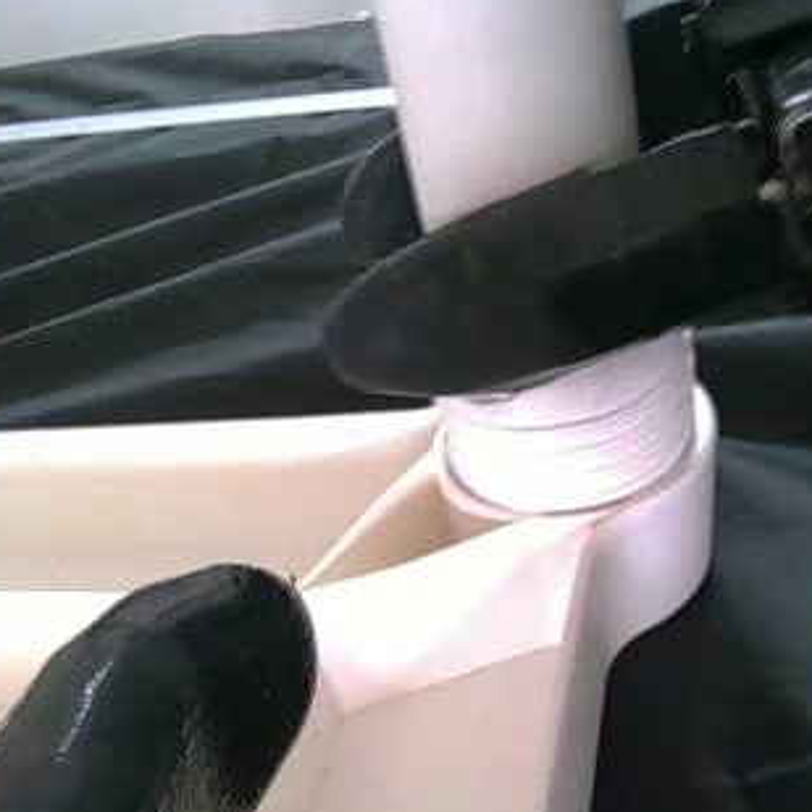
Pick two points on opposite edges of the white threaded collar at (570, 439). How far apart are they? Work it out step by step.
True span ≈ 5.8 cm
Endpoints: (443, 475), (701, 403)
Span in pixels = √((701 - 443)² + (475 - 403)²) = 268 px
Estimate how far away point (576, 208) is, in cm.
15.0
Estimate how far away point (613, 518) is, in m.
0.224
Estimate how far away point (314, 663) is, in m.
0.102
